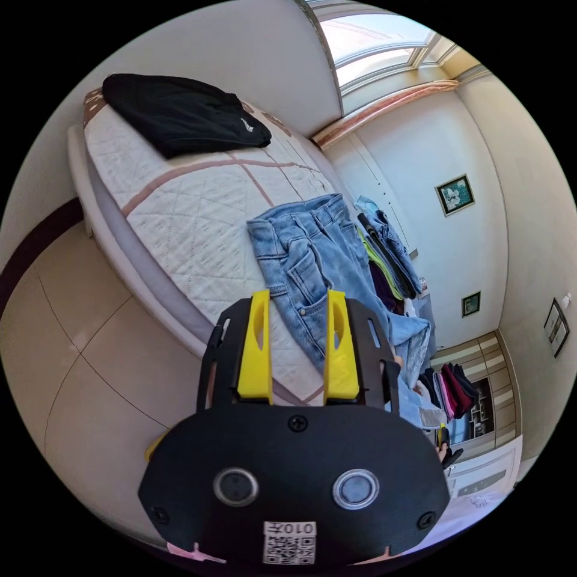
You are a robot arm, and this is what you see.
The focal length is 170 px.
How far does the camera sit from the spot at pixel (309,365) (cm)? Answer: 26.4 cm.
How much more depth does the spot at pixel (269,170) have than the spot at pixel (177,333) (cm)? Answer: 11.8 cm.
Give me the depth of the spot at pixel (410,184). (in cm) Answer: 172.5 cm.
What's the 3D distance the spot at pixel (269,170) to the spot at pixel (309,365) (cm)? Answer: 42.2 cm.
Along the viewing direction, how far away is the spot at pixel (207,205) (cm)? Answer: 18.0 cm.
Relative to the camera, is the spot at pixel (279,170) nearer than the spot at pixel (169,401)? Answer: Yes.
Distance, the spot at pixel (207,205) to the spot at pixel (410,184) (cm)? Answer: 277.5 cm.
